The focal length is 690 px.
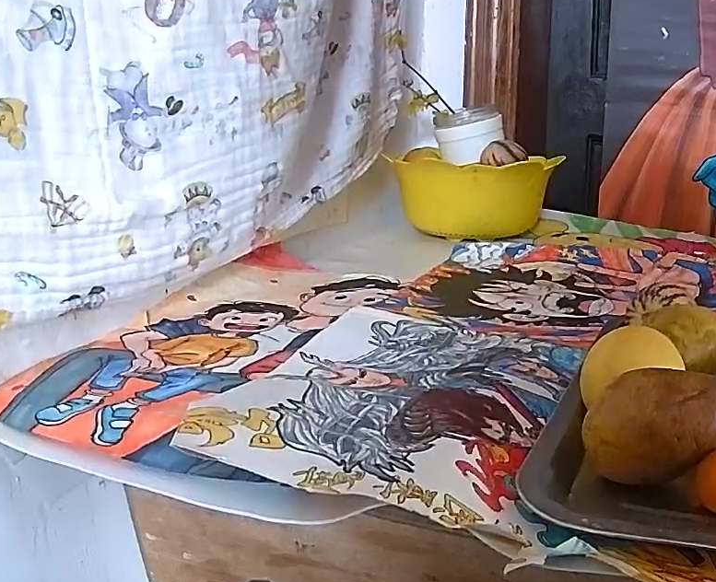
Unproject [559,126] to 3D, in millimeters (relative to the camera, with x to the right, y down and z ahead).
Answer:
(330, -290, 1113)

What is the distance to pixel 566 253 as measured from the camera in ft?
2.244

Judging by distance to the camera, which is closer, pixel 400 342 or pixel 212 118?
pixel 400 342

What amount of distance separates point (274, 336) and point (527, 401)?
211 mm

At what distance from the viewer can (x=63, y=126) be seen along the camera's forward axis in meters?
0.396

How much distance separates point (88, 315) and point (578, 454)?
0.350 meters

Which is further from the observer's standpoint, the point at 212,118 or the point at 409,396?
the point at 212,118

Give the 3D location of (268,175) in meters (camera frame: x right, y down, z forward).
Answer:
(-0.080, -0.103, 0.596)

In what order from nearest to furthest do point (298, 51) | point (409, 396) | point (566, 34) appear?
point (409, 396)
point (298, 51)
point (566, 34)

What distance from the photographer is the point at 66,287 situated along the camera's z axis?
1.375ft

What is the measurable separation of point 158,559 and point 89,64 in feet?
1.249

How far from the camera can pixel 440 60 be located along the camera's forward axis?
0.948 metres

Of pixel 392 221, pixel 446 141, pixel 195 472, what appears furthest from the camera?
pixel 392 221

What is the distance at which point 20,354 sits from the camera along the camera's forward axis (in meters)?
0.417

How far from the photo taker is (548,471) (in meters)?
0.279

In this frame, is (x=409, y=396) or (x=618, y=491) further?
(x=409, y=396)

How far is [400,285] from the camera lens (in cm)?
62.7

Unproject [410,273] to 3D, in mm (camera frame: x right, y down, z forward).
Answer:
(51, -18, 676)

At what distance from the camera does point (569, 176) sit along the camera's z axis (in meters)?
1.128

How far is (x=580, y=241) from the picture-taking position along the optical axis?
82.6 cm

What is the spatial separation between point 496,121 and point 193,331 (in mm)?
448

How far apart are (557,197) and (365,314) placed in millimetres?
740

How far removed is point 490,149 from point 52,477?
56.1 centimetres
